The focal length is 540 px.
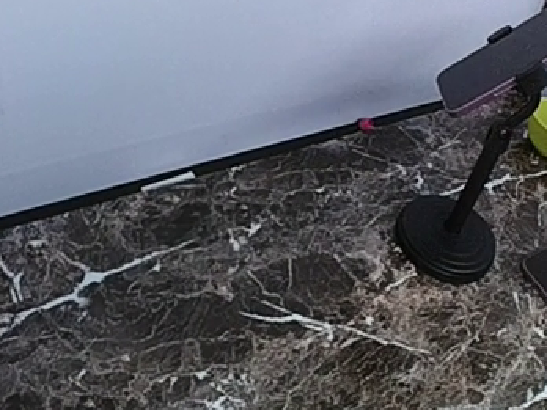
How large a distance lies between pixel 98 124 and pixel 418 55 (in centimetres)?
43.6

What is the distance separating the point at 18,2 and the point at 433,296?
448 mm

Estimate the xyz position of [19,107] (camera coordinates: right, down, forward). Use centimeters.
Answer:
(-22.1, -8.5, 43.0)

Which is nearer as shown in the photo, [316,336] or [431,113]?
[316,336]

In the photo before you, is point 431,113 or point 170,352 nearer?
point 170,352

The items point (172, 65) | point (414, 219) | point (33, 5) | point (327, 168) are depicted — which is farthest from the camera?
point (327, 168)

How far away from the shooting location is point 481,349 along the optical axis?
462 millimetres

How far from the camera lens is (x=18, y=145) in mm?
454

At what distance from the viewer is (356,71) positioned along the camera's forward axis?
647 millimetres

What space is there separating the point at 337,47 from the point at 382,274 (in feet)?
0.860

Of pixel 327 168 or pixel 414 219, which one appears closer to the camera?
pixel 414 219

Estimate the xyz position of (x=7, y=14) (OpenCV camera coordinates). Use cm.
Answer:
(-20.6, -15.1, 37.0)

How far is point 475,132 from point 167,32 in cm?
45.5

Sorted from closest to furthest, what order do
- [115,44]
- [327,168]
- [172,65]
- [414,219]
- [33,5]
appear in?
[33,5] < [115,44] < [172,65] < [414,219] < [327,168]

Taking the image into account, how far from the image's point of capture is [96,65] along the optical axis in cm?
44.8

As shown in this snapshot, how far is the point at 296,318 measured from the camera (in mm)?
457

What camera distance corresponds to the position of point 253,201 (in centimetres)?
54.9

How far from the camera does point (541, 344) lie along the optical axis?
0.475m

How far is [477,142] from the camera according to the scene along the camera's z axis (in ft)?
2.298

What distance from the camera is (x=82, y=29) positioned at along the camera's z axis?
41.7 cm

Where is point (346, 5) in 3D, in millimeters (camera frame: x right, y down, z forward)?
(86, -217, 565)

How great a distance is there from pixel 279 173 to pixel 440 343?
248 mm

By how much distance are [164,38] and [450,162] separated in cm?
38.4
